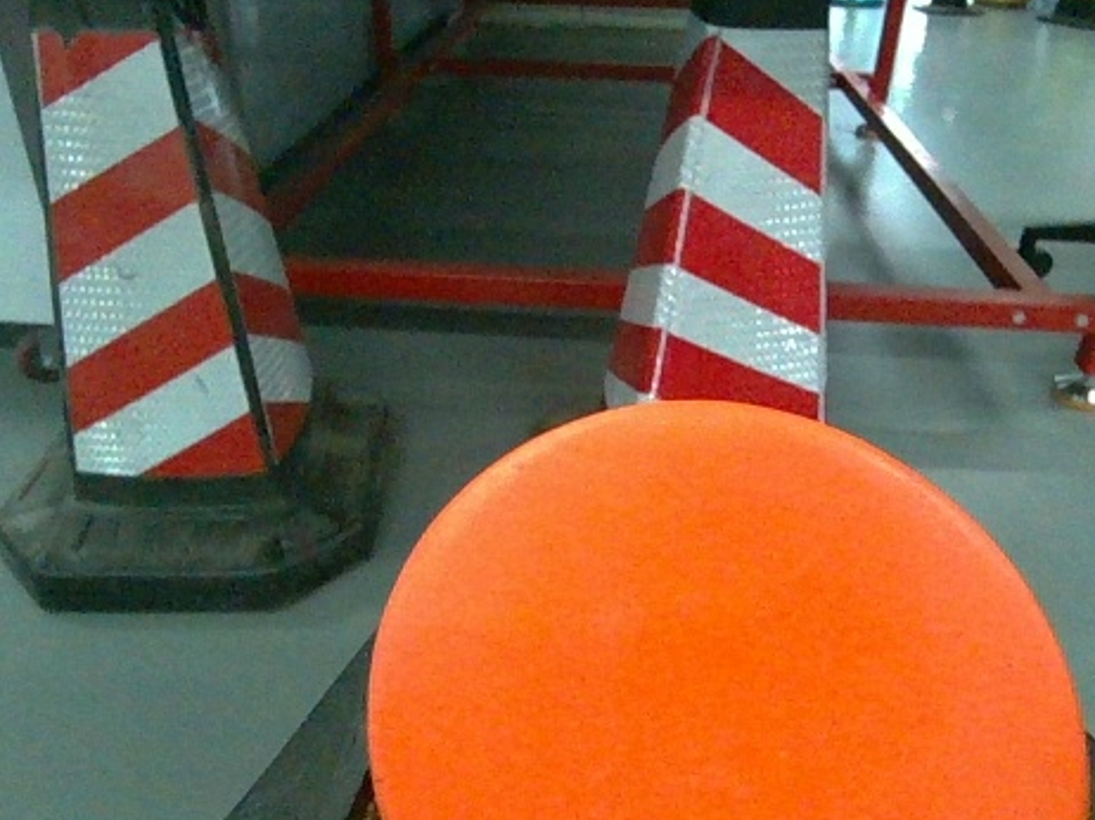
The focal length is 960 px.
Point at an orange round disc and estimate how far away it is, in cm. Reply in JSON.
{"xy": [726, 686], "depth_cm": 6.2}
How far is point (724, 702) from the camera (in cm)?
6.1
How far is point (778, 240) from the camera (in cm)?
86.2
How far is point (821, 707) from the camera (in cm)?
6.2
